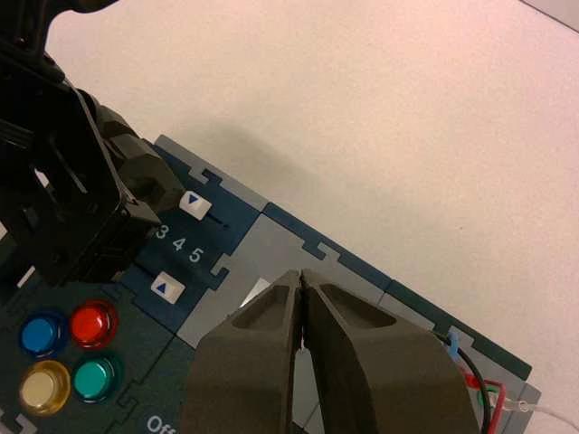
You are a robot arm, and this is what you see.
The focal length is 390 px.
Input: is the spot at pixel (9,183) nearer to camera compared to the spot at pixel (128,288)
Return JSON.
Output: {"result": true}
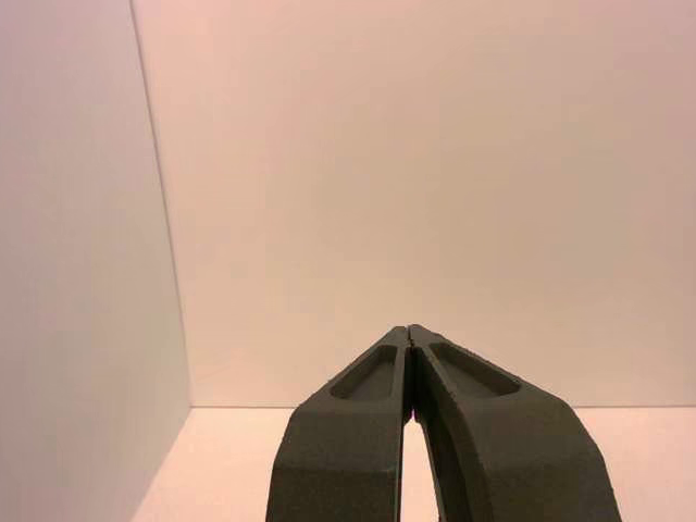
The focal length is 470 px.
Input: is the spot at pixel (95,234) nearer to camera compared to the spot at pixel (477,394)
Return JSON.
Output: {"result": false}
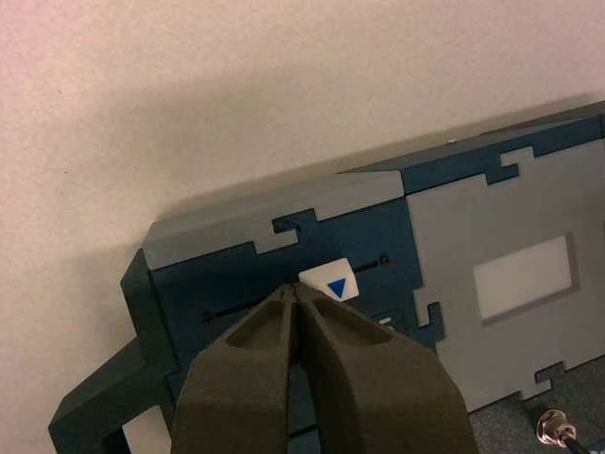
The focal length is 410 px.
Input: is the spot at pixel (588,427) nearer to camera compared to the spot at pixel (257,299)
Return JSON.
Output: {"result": false}
